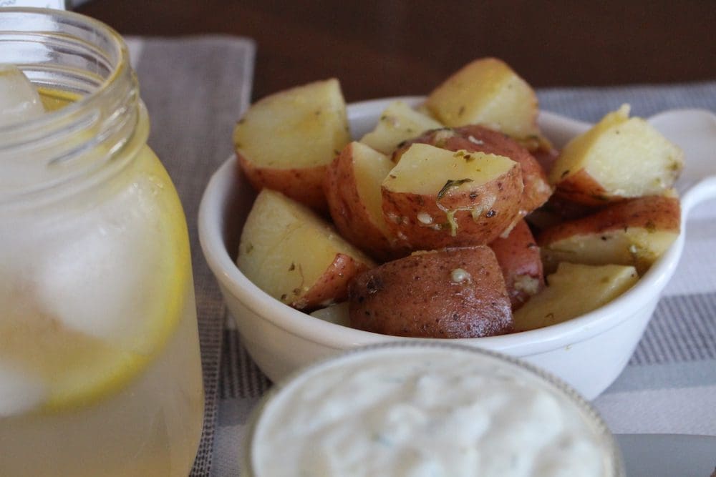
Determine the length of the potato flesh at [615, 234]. Approximately 4.4 cm.
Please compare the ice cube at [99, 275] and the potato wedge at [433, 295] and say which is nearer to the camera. The ice cube.
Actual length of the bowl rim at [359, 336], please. Approximately 13.1 cm.
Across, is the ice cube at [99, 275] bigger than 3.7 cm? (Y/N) N.
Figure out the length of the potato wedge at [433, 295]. Approximately 4.4 cm.
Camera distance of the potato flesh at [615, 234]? Approximately 37.2 cm.
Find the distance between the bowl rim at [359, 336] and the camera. Approximately 32.7 cm.
